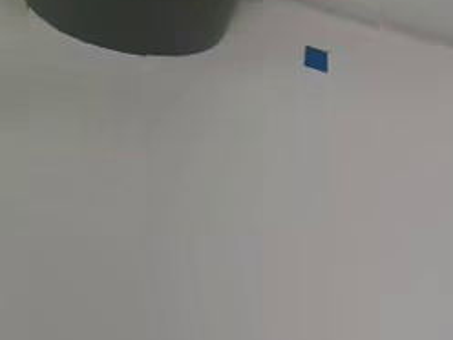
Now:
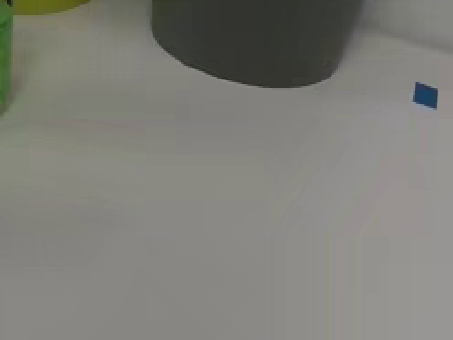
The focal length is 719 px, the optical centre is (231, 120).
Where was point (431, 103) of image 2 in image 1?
[323, 67]
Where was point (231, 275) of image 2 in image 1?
[130, 263]
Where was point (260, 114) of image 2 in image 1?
[149, 85]
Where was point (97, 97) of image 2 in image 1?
out of view
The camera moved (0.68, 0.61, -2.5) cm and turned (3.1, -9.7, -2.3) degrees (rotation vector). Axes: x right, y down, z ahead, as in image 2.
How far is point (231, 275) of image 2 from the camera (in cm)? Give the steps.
In image 1: (130, 263)
Lens distortion: small
Corrected for the turn = (130, 263) rotated by (-3.1, 9.7, 2.3) degrees = (245, 301)
Shift in y = 301 - 275 = 26 px
Pixels from centre = 301 - 120 = 181 px
Depth = (focal length * move down - pixels from centre * move ahead) / shift = (719 * 0.61 - 181 * (-2.5)) / 26 = (438.59 - (-452.5)) / 26 = 891.09 / 26 = 34.3 cm
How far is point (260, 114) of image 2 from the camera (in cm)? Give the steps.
In image 1: (149, 85)
Lens distortion: small
Corrected for the turn = (149, 85) rotated by (-3.1, 9.7, 2.3) degrees = (272, 123)
Shift in x = 272 - 260 = 12 px
Pixels from centre = 272 - 231 = 41 px
Depth = (focal length * move right - pixels from centre * move ahead) / shift = (719 * 0.68 - 41 * (-2.5)) / 12 = (488.92 - (-102.5)) / 12 = 591.42 / 12 = 49.3 cm
